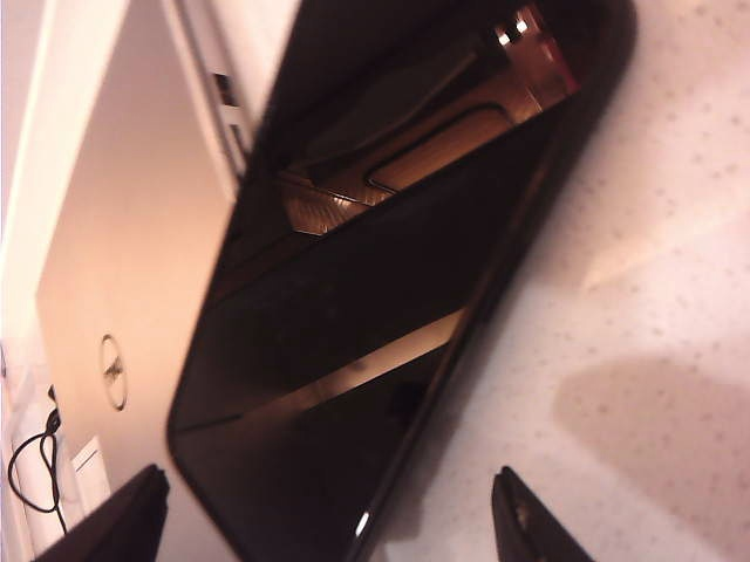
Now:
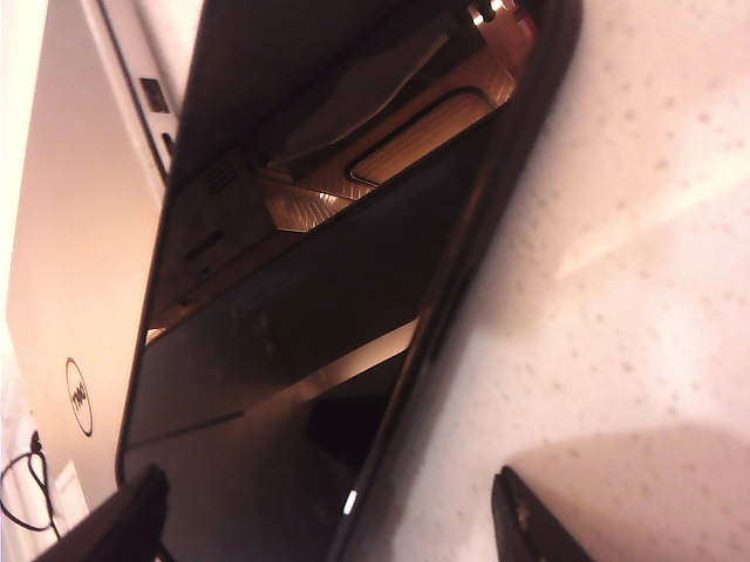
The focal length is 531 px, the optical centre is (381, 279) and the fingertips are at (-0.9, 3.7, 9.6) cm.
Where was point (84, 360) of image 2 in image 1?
[124, 335]
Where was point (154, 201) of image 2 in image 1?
[221, 185]
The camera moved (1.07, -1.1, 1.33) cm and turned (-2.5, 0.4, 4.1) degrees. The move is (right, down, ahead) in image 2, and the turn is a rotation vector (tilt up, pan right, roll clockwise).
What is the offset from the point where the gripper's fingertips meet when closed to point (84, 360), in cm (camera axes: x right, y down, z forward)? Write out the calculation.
In image 1: (124, 335)
Lens distortion: small
Without the rotation = (124, 335) rotated by (2.5, -0.4, -4.1) degrees = (124, 330)
Disparity in x = 124 - 84 = 40 px
Pixels from centre = 124 - 381 = -257 px
Depth = (focal length × move right - pixels from centre × move ahead) / disparity = (531 × 1.07 - (-257) × 1.33) / 40 = (568.17 - (-341.81)) / 40 = 909.98 / 40 = 22.7 cm
Right of the camera ≈ -12.5 cm
Down from the camera ≈ 3.4 cm
Offset = (right, down, depth) - fingertips = (-12.5, 3.4, 22.7) - (-0.9, 3.7, 9.6) = (-11.6, -0.3, 13.1) cm
Would closing now pinch that exact spot? no
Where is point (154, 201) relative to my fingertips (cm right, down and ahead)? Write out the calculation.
In image 1: (221, 185)
Lens distortion: small
Without the rotation = (221, 185) rotated by (2.5, -0.4, -4.1) degrees = (208, 173)
Disparity in x = 208 - 154 = 54 px
Pixels from centre = 208 - 381 = -173 px
Depth = (focal length × move right - pixels from centre × move ahead) / disparity = (531 × 1.07 - (-173) × 1.33) / 54 = (568.17 - (-230.09)) / 54 = 798.26 / 54 = 14.8 cm
Right of the camera = (x - centre x) × depth / focal length = (154 - 381) × 14.8 / 531 = -6.3 cm
Down from the camera = (y - centre y) × depth / focal length = (201 - 279) × 14.8 / 531 = -2.2 cm
Offset = (right, down, depth) - fingertips = (-6.3, -2.2, 14.8) - (-0.9, 3.7, 9.6) = (-5.4, -5.9, 5.2) cm
Would closing now pinch that exact spot? no
